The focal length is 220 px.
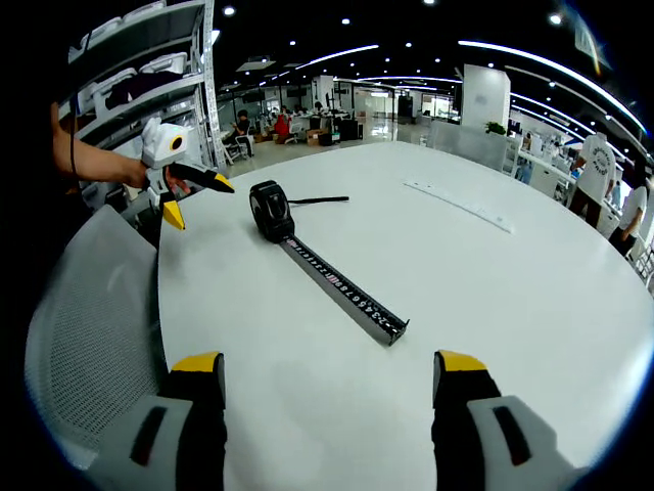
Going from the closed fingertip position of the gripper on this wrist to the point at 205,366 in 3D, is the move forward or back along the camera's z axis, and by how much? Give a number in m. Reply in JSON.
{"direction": "back", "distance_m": 0.043}

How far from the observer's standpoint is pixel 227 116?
4.370 metres

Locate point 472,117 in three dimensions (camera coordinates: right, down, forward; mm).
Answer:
(3299, -3186, 3521)

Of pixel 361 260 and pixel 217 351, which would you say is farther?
pixel 361 260

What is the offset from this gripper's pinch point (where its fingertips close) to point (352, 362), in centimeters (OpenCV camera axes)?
(1.5, 4.1, 5.9)

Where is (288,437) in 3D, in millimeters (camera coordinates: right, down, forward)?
(-35, 151, 128)

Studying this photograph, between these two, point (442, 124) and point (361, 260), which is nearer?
point (361, 260)

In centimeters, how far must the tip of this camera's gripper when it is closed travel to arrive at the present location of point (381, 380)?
7.9

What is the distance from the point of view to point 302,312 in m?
0.233

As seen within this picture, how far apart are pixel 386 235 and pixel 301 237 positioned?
5.37 inches

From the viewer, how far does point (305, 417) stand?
5.63 inches

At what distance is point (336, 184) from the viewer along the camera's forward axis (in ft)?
1.701

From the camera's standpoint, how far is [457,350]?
180mm

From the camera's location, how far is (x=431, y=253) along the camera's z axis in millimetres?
302

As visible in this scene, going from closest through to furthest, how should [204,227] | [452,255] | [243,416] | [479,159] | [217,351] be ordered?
1. [243,416]
2. [217,351]
3. [452,255]
4. [204,227]
5. [479,159]

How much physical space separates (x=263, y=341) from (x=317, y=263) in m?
0.122

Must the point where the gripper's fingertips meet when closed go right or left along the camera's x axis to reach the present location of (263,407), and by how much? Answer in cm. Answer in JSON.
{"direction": "left", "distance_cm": 6.4}

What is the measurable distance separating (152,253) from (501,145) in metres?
1.363

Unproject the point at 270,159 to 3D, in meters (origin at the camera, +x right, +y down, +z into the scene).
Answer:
(-1.138, -1.744, 3.639)

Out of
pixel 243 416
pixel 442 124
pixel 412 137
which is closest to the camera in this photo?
pixel 243 416

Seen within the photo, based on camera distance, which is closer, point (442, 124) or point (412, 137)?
point (442, 124)

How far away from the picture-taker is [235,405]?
0.483 feet

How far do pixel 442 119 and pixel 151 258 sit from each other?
655.9cm

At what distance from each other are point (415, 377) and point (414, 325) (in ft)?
0.196

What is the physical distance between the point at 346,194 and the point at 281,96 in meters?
6.226

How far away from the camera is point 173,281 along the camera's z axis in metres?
0.274

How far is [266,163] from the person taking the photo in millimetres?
3443
